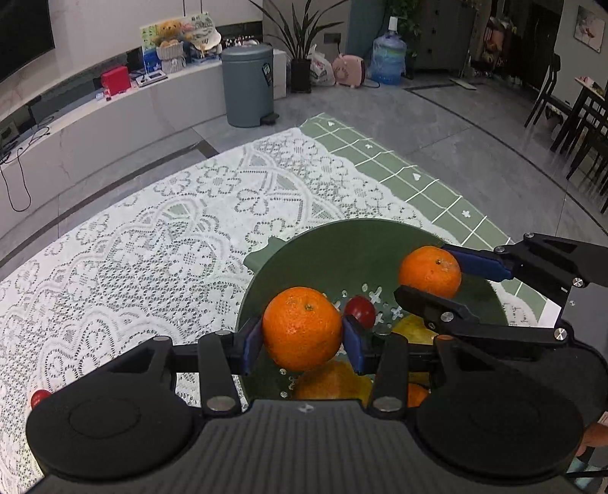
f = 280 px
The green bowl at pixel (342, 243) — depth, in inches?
Roughly 9.3 in from the viewpoint.

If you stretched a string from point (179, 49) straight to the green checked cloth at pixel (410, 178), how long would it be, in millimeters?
About 1391 mm apart.

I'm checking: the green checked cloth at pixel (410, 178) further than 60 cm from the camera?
no

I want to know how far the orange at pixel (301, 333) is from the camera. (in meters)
It's roughly 0.130 m from the lens.

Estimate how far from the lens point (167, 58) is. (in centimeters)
That's 106.1 cm.

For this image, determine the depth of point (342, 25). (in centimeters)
About 164.4 cm.

